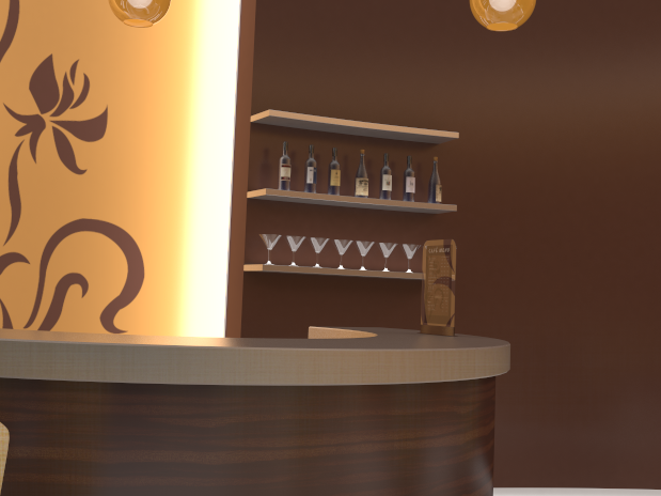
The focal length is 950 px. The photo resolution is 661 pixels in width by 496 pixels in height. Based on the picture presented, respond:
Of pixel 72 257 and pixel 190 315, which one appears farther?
pixel 190 315

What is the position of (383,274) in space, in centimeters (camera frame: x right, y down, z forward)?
(31, 15, 557)

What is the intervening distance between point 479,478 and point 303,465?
2.88ft

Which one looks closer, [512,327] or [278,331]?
[278,331]

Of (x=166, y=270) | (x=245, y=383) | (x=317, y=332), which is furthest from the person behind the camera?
(x=166, y=270)

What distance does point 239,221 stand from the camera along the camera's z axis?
18.1ft

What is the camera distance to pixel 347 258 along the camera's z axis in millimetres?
5757

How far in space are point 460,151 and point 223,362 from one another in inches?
152

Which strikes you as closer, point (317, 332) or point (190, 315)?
point (317, 332)

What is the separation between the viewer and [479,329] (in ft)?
19.9

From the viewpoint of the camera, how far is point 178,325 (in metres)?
6.03

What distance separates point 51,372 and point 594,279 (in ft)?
14.9

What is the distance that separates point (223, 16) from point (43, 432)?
4.32m

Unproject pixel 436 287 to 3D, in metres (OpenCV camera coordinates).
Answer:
(0.46, 0.17, 4.19)

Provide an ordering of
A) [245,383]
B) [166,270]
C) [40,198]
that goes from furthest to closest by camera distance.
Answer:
[166,270]
[40,198]
[245,383]

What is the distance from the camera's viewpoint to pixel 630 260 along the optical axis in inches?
249

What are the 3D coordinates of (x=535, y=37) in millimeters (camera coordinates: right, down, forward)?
(1349, -1383, 6255)

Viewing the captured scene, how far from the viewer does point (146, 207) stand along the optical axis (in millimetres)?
5903

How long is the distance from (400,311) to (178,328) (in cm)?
141

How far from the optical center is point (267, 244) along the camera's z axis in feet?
17.6

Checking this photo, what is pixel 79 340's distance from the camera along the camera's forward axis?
2.49m

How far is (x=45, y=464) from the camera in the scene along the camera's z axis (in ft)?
8.05

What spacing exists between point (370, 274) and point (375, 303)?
344 millimetres
